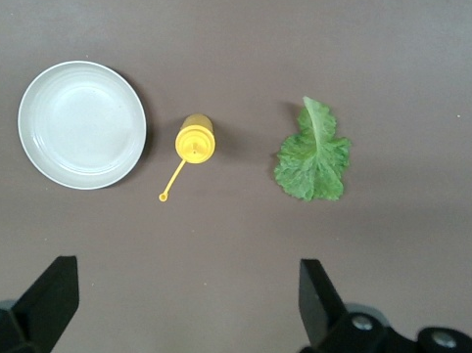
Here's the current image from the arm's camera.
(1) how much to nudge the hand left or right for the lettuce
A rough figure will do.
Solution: right by 162 mm
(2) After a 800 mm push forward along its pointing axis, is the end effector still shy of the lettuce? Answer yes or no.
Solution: no
